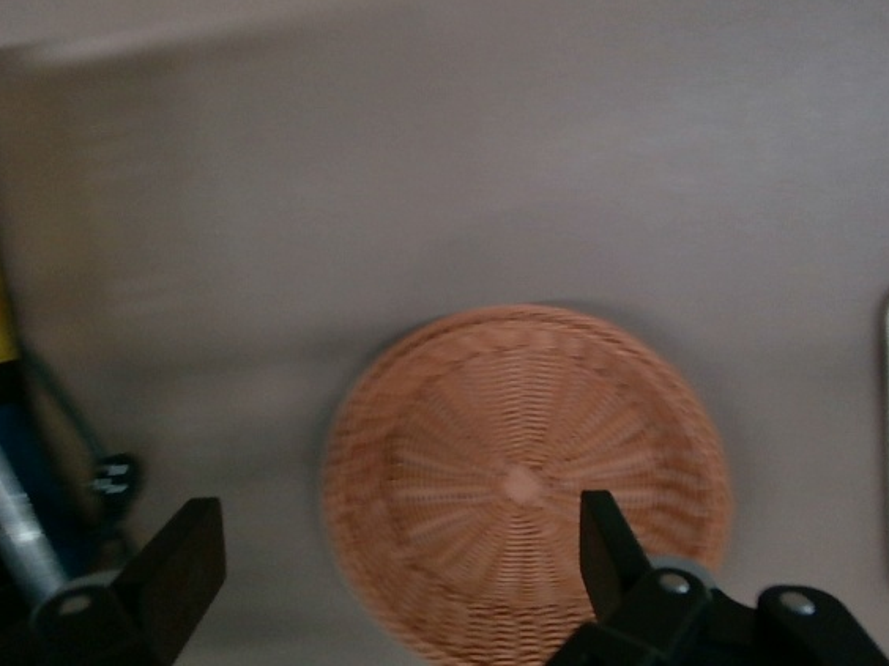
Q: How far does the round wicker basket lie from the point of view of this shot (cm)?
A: 49.1 centimetres
